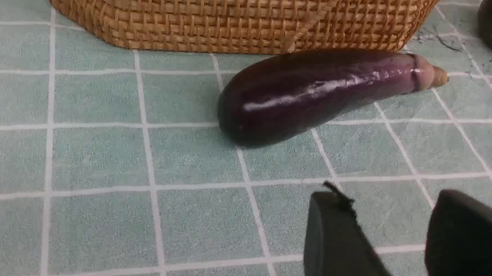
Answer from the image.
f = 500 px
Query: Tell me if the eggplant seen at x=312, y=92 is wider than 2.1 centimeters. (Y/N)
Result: Y.
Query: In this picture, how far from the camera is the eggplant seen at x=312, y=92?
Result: 25.9 centimeters.
